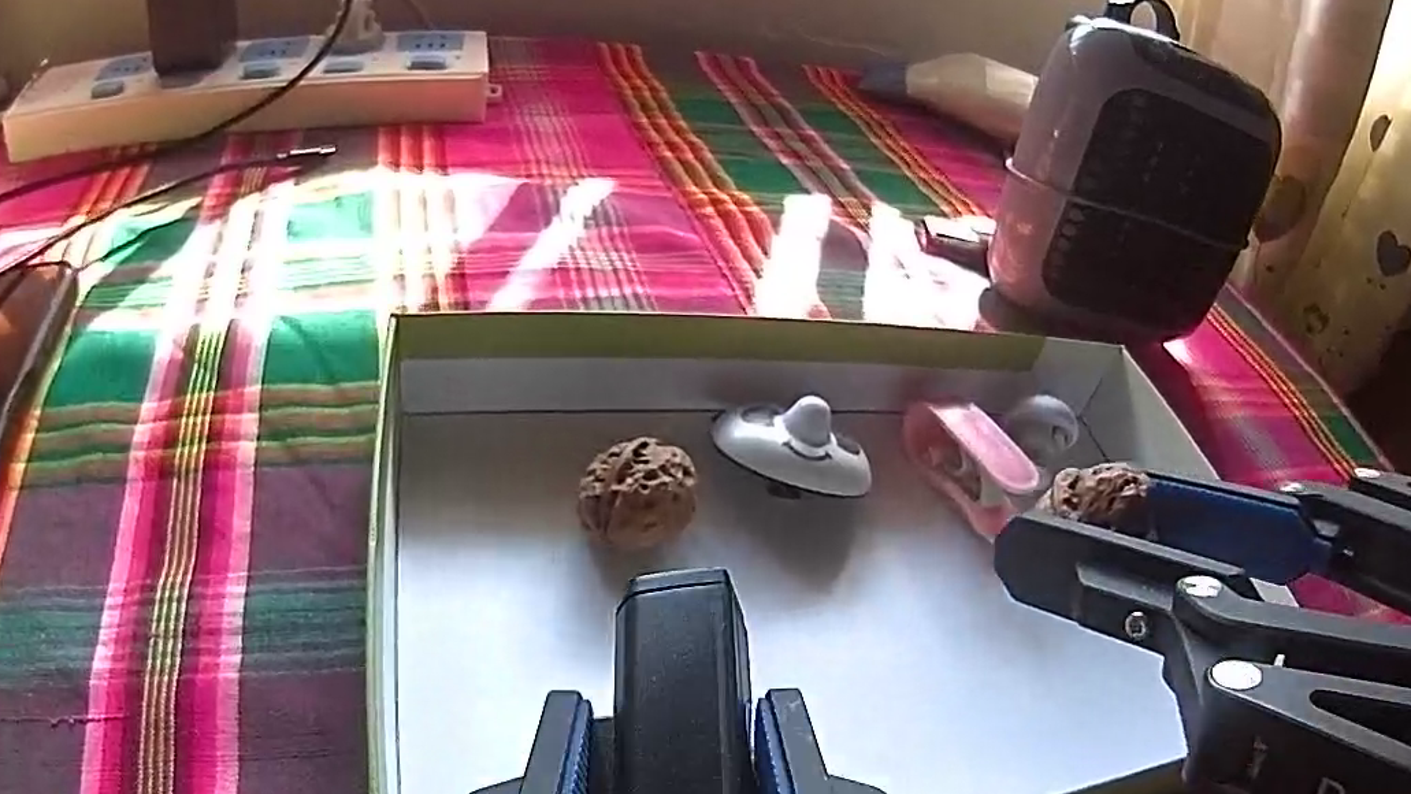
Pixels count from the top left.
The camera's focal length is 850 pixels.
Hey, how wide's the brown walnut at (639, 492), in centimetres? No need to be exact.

3 centimetres

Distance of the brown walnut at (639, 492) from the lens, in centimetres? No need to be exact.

20 centimetres

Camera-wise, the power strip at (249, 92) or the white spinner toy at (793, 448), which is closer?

The white spinner toy

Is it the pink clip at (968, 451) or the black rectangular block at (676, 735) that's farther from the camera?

The pink clip

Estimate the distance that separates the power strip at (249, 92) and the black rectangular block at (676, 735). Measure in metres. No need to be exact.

0.36 metres

